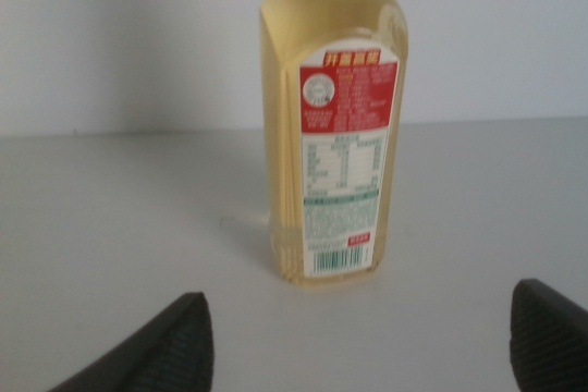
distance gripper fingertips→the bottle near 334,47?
About 4.7 in straight-line.
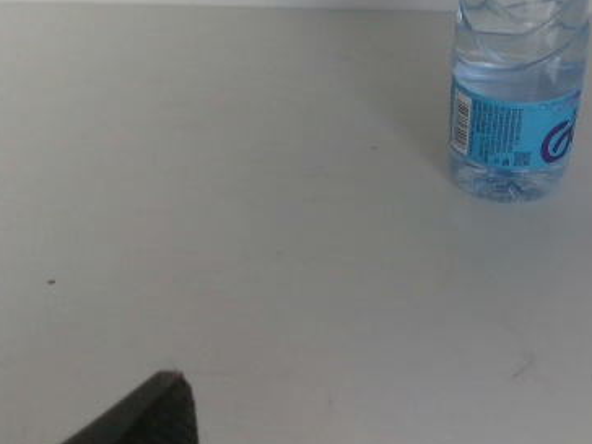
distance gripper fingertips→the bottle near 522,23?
About 9.9 in straight-line.
